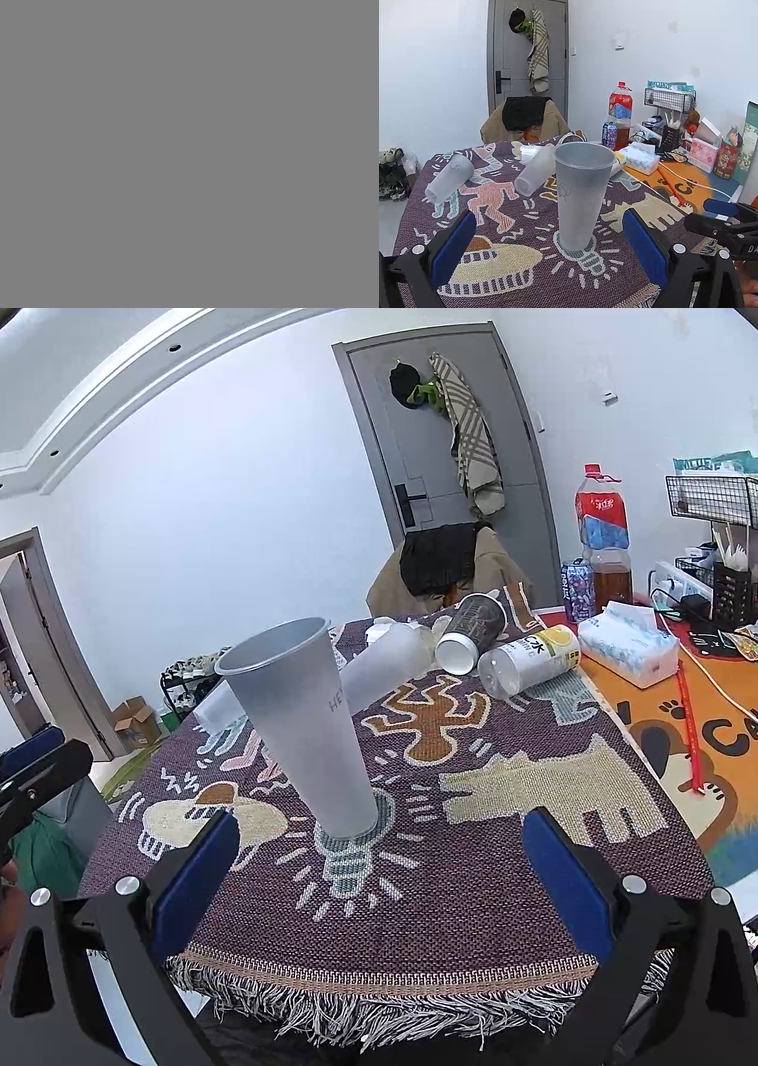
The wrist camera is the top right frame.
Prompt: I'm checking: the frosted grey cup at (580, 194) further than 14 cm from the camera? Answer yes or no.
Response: yes

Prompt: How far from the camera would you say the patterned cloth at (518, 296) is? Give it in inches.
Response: 8 in

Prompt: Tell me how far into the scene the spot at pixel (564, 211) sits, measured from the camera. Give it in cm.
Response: 27 cm

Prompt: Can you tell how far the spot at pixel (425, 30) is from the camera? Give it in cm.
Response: 108 cm

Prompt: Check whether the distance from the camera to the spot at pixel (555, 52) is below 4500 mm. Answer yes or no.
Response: yes

